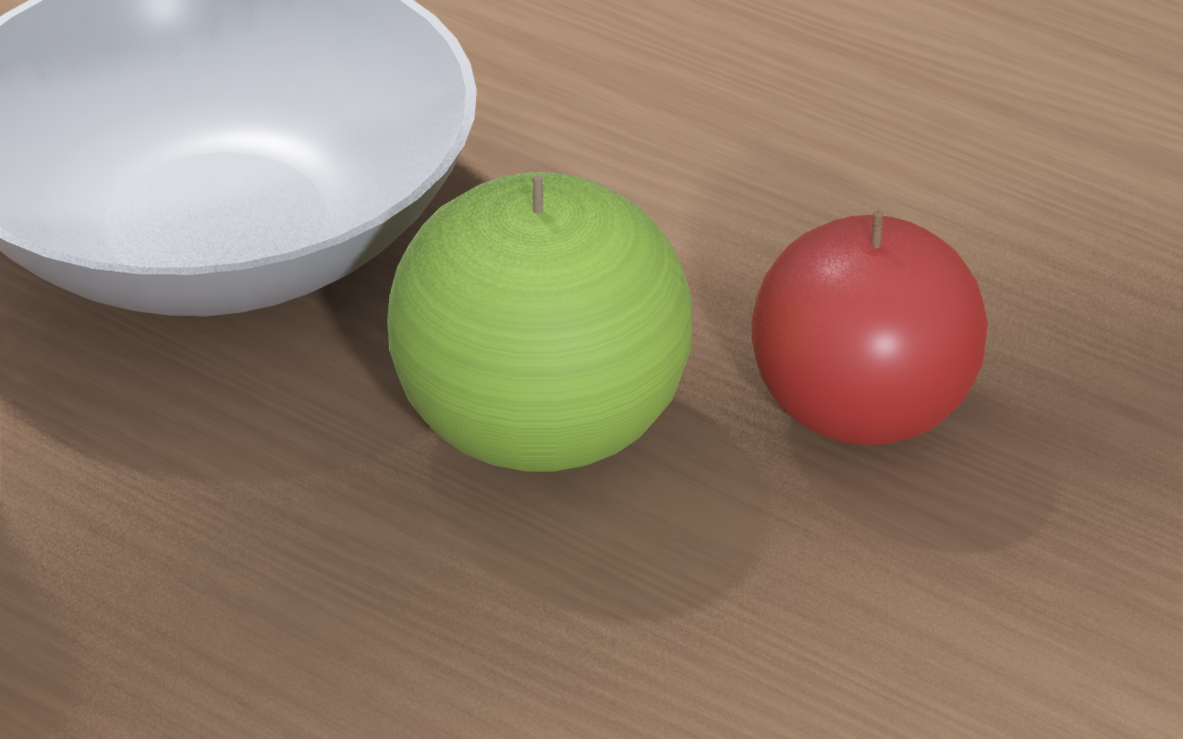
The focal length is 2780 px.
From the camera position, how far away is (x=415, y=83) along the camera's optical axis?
32.06 inches

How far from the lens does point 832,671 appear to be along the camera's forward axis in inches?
26.60

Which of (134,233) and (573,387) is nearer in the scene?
(573,387)

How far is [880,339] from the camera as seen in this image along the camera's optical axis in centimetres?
69.9

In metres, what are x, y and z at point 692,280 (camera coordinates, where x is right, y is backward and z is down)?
(0.029, -0.790, -0.025)

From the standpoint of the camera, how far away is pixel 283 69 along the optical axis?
839 mm

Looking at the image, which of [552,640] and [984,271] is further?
[984,271]

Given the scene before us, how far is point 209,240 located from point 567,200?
0.143 metres

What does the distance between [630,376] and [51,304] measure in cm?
18.7

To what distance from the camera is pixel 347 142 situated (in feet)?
2.707

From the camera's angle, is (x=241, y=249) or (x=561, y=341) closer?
(x=561, y=341)

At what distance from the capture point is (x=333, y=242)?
0.731 meters

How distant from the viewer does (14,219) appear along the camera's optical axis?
78.5 centimetres

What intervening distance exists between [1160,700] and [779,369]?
5.02 inches

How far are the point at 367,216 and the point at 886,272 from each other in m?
0.171

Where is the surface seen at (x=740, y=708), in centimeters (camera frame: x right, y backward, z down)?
(3.6, -66.7, 8.1)

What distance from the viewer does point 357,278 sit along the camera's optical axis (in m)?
0.791
